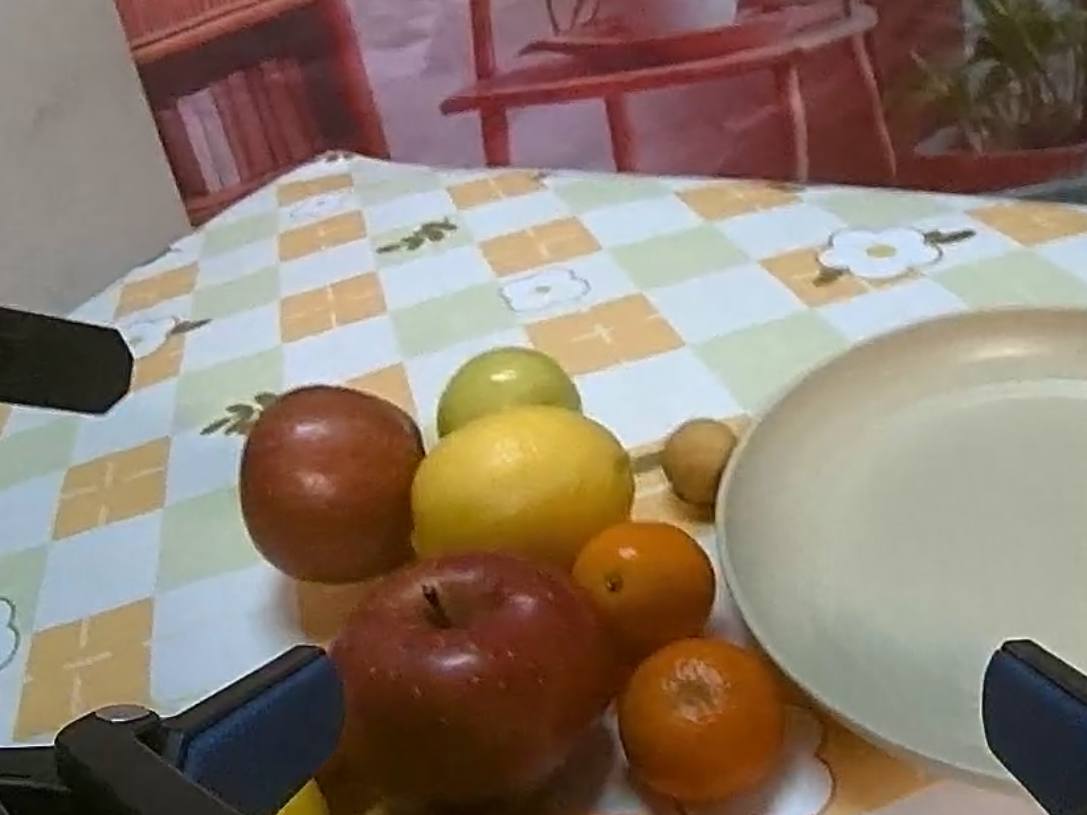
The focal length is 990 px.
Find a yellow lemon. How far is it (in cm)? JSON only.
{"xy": [527, 483], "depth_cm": 26.1}
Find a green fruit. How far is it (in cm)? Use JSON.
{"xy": [491, 381], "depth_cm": 31.4}
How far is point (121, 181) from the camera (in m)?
1.115
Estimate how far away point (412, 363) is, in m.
0.420
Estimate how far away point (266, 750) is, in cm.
10.6
